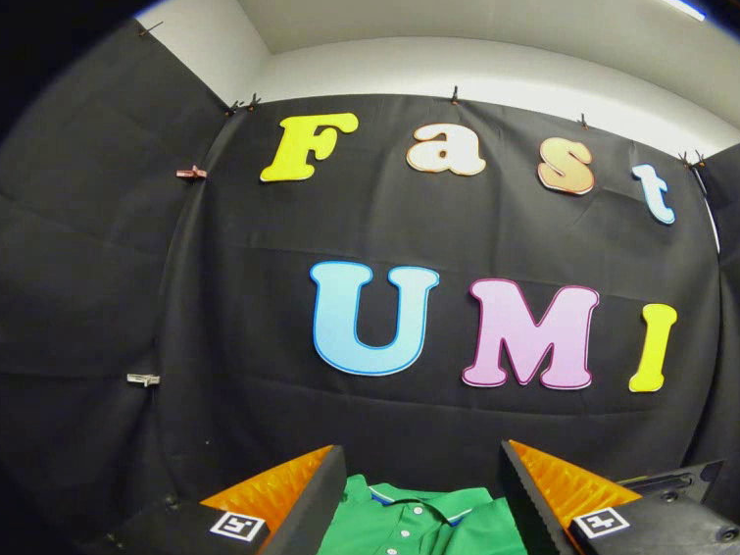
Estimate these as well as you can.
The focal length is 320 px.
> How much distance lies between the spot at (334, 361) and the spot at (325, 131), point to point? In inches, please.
Roughly 34.9 in
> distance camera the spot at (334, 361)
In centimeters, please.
Roughly 79.3 cm
